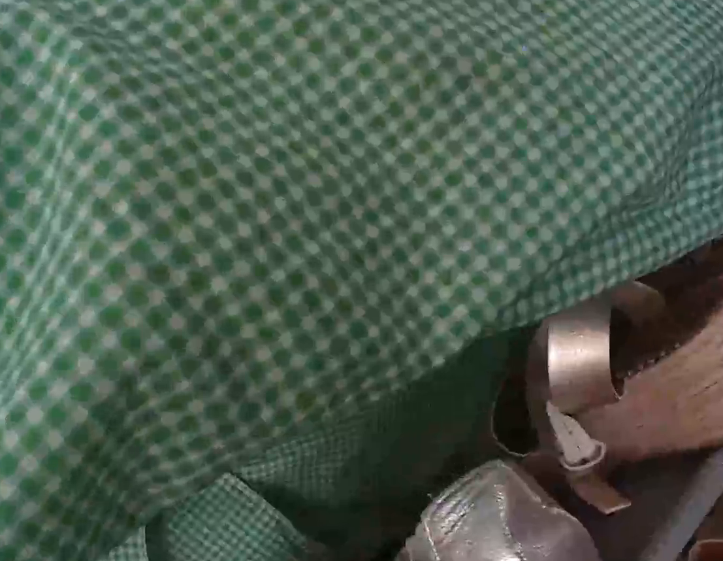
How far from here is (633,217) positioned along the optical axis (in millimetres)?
219

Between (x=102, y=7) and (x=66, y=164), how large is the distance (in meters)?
0.048

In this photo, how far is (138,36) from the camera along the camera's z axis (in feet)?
0.531

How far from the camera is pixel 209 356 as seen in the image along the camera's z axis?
0.146 metres

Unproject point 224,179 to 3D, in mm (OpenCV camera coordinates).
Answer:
(-31, -24, 152)

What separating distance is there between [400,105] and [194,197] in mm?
68

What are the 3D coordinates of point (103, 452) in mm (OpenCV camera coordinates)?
(-59, 37, 138)

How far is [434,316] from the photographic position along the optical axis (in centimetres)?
17.6

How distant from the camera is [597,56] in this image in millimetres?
211

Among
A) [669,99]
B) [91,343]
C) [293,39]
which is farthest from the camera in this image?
[669,99]

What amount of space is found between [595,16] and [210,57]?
13.3 centimetres

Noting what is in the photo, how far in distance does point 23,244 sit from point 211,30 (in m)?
0.073

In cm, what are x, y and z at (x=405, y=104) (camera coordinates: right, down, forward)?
(1.2, -4.9, 18.5)

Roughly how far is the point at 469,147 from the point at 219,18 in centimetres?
7.5

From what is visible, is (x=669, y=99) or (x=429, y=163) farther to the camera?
(x=669, y=99)

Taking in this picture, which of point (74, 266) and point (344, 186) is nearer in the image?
point (74, 266)

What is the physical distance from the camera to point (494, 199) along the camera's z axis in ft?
0.607

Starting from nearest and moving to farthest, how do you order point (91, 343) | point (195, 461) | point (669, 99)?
point (91, 343) → point (195, 461) → point (669, 99)

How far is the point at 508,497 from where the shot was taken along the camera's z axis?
0.226 metres

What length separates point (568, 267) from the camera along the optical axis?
21.3cm

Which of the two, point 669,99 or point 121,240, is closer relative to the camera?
point 121,240

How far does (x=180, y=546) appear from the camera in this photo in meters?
0.402

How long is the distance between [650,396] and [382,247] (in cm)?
18.0
